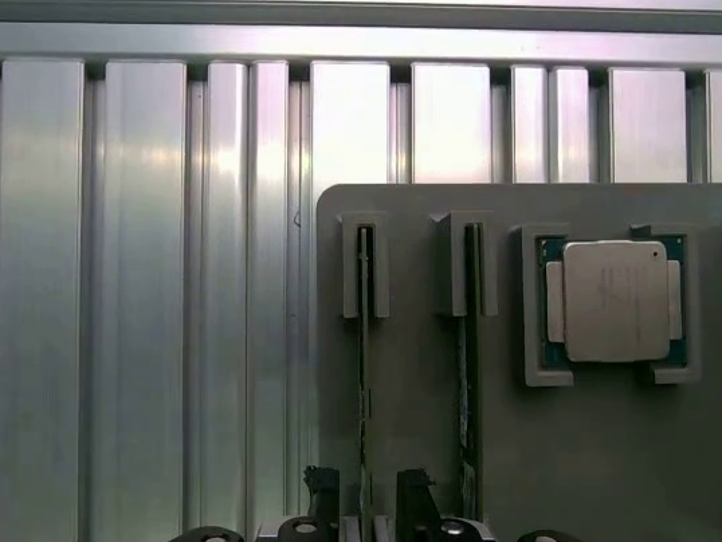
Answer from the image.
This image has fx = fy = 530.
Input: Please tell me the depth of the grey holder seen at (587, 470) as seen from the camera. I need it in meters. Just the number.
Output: 0.20
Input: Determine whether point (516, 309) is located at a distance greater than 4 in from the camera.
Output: yes
